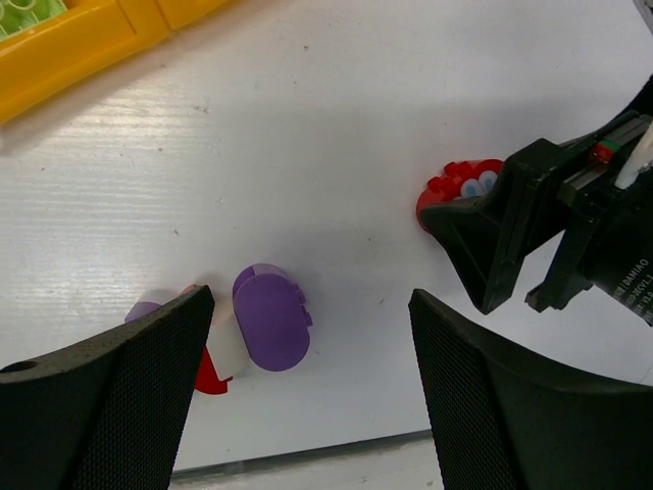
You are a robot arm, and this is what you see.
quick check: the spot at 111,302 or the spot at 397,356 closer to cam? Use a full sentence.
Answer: Between the spot at 397,356 and the spot at 111,302, the nearer to the camera turns out to be the spot at 111,302.
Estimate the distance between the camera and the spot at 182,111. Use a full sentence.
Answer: The image puts the spot at 182,111 at a depth of 9.5 inches.
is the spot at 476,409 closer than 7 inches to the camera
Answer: Yes.
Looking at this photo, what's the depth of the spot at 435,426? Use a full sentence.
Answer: In camera coordinates, the spot at 435,426 has a depth of 4.6 inches.
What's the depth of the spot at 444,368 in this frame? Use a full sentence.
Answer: The z-distance from the camera to the spot at 444,368 is 4.3 inches.
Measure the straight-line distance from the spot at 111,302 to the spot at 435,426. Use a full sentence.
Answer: The distance of the spot at 111,302 from the spot at 435,426 is about 8.3 inches.
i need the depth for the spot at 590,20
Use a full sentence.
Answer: As far as I can tell, the spot at 590,20 is 11.9 inches from the camera.
